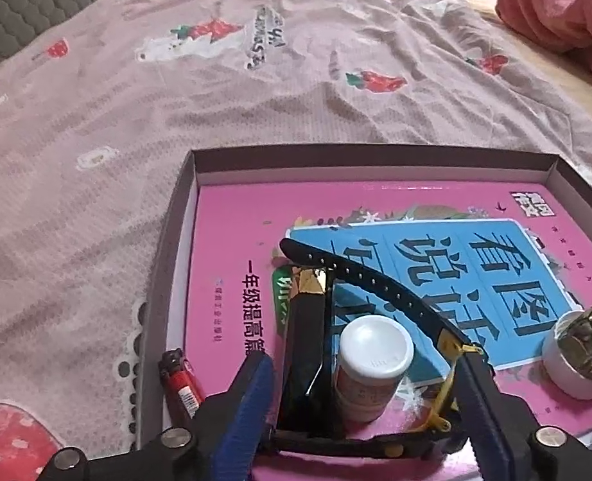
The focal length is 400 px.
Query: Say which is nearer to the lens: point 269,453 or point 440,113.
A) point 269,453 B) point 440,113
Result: A)
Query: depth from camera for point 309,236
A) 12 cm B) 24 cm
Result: B)
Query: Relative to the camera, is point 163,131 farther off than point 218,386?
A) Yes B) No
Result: A)
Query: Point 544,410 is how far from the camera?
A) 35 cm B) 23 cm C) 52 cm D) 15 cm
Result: D)
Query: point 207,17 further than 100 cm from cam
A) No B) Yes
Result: A)
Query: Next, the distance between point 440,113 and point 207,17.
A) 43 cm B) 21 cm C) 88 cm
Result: A)
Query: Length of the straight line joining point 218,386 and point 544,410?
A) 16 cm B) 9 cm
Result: A)
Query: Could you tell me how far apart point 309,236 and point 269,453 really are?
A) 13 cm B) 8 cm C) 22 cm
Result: A)
